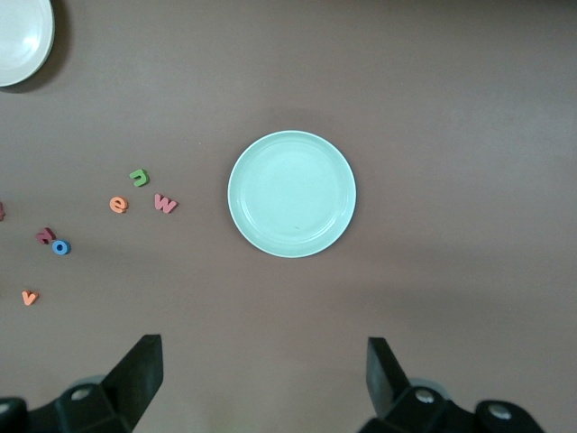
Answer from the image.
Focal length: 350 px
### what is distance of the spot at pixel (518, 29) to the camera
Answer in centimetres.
51.4 cm

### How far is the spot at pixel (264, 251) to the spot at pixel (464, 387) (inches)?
17.2 in

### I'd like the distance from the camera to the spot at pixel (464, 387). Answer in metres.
0.618 m

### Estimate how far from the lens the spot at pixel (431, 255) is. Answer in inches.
22.7 in

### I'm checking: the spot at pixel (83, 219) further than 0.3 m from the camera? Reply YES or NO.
YES

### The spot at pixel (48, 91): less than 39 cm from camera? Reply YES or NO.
NO

